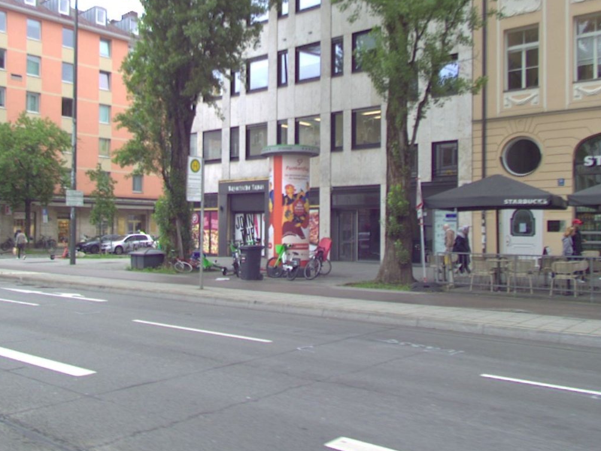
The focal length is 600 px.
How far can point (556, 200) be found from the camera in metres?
14.7

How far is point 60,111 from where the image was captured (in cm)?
4758

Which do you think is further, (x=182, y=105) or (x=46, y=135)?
(x=46, y=135)

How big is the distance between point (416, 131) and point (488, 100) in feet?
26.0

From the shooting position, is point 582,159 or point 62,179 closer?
point 582,159

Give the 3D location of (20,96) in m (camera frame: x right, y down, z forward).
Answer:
(-22.14, -9.95, 44.97)

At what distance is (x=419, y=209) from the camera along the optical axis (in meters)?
15.9

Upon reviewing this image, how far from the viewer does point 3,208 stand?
144 ft

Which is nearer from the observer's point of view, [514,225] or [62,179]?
[514,225]

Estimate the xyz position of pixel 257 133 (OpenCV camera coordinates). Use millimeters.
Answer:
(-2316, -4711, 31194)

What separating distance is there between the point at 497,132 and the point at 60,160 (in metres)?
36.6

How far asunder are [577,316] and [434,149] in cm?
1441

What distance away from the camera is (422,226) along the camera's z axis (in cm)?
1558

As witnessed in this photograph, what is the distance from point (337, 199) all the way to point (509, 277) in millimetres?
11713

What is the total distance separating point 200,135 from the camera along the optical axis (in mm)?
32039

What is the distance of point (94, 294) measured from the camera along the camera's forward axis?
14.9 meters

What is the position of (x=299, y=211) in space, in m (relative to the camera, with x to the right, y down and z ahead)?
(-0.06, -0.43, 19.44)

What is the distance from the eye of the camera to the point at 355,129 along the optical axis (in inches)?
1057

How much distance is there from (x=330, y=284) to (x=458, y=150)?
39.8ft

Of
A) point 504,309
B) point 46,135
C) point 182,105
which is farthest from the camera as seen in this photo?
point 46,135

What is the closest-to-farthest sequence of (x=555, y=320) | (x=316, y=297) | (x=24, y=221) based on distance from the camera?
(x=555, y=320) → (x=316, y=297) → (x=24, y=221)

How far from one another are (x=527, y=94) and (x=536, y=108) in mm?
605

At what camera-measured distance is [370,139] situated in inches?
1191
